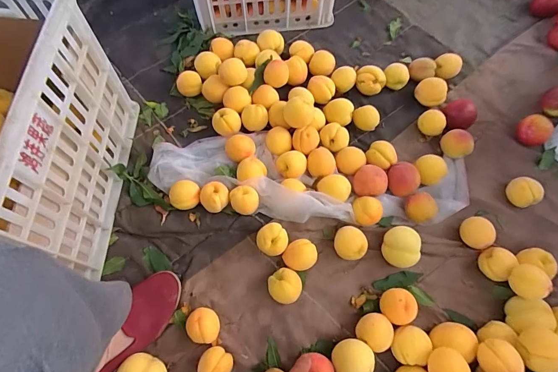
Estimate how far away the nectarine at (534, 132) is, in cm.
71.3
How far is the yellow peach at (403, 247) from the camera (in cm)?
62.4
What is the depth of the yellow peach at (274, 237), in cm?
62.9
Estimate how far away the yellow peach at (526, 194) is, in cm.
66.8
